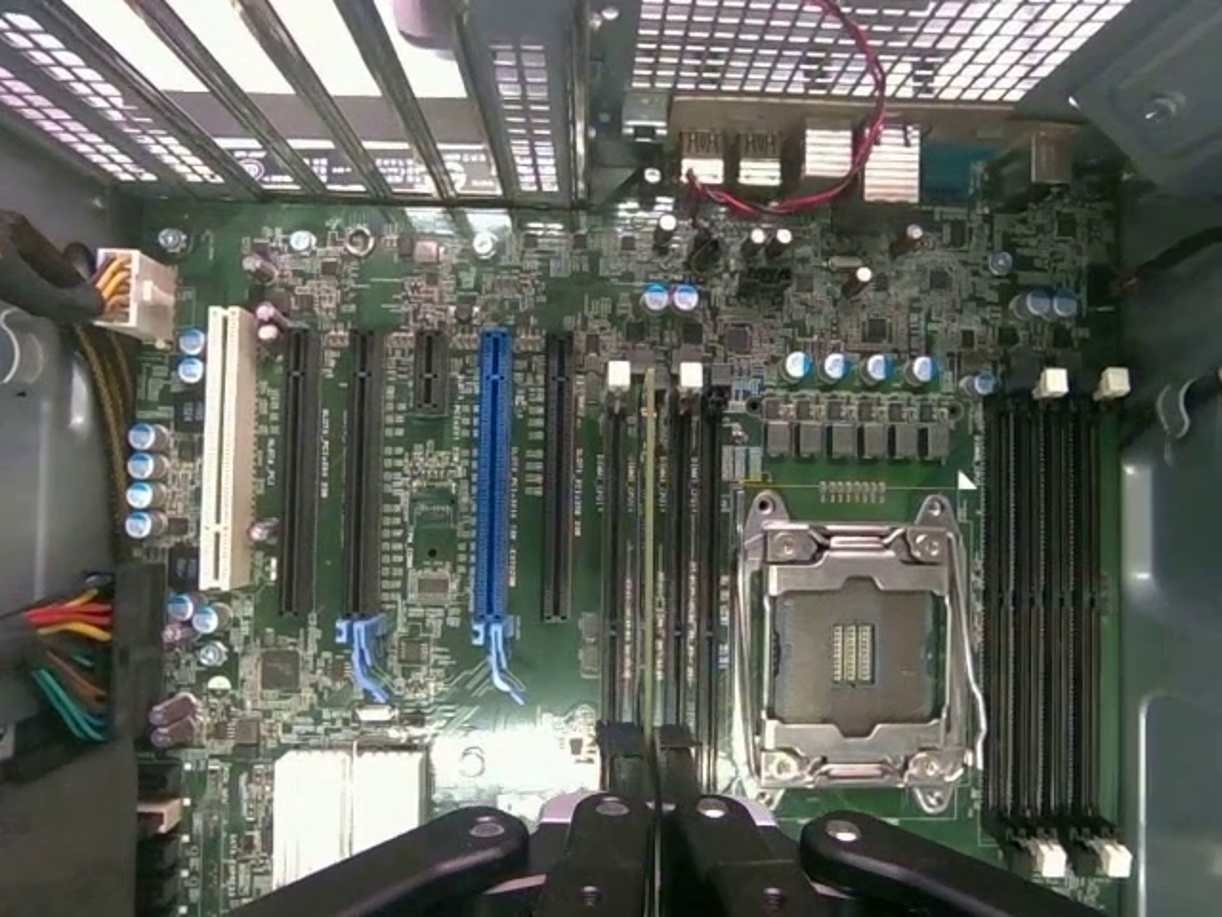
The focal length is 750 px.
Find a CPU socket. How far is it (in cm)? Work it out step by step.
Position in the image: (850, 621)
Edges: (857, 786), (863, 524)
Apparent size = sqrt((863 - 857)**2 + (786 - 524)**2) = 262 px
Real size ~ 8.4 cm
Distance = focal length * real size / apparent size = 750 * 8.4 / 262 = 24.0 cm
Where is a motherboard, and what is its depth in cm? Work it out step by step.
Position in the image: (499, 486)
Edges: (142, 553), (1116, 545)
Apparent size = sqrt((1116 - 142)**2 + (553 - 545)**2) = 974 px
Real size ~ 31.7 cm
Distance = focal length * real size / apparent size = 750 * 31.7 / 974 = 24.4 cm
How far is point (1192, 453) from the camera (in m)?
0.225
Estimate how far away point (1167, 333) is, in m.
0.232
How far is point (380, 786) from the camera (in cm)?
23.1
